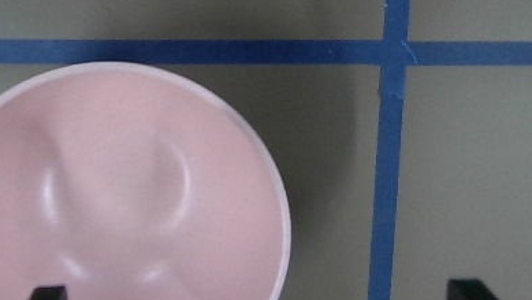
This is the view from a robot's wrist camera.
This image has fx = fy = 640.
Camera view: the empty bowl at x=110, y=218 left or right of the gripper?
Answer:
Left.
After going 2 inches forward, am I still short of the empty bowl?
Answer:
Yep.
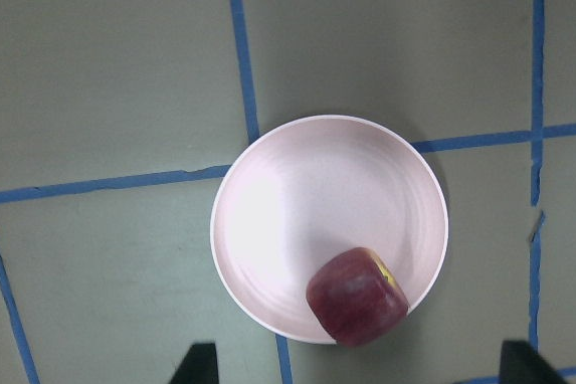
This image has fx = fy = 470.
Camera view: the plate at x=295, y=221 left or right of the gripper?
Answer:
Left.
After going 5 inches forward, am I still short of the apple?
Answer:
Yep.
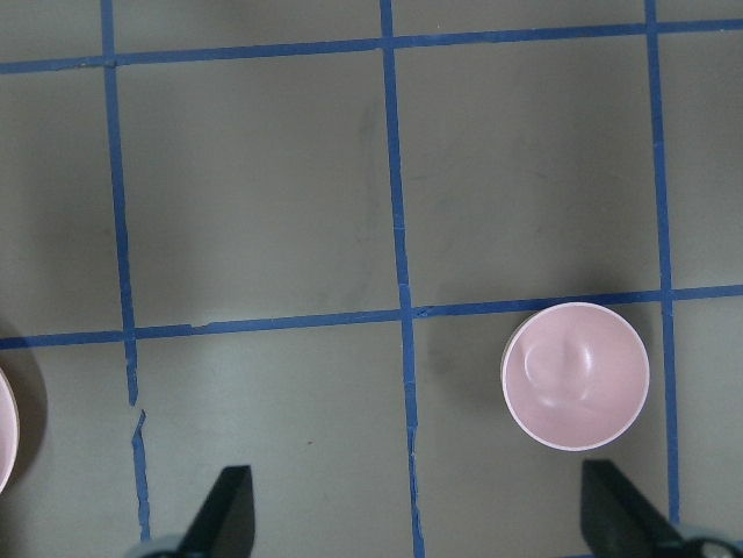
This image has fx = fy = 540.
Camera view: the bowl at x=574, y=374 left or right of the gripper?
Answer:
Right.
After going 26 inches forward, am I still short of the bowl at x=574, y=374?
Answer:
Nope.
